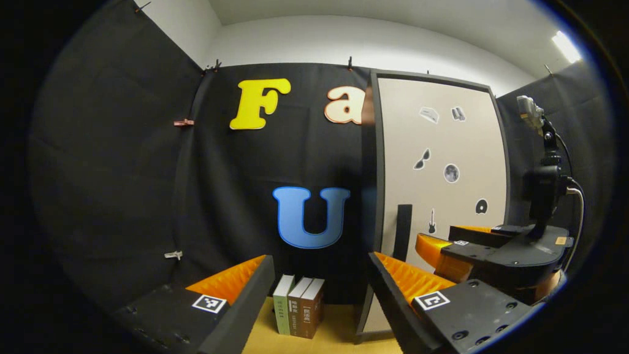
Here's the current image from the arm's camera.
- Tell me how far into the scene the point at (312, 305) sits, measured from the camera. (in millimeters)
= 477
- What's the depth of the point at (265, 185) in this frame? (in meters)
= 0.850
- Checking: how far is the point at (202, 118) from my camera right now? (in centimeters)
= 82.4
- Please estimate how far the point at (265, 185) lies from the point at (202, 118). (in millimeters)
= 506
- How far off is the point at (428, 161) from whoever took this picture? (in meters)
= 0.384
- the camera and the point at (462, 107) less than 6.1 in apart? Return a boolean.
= false
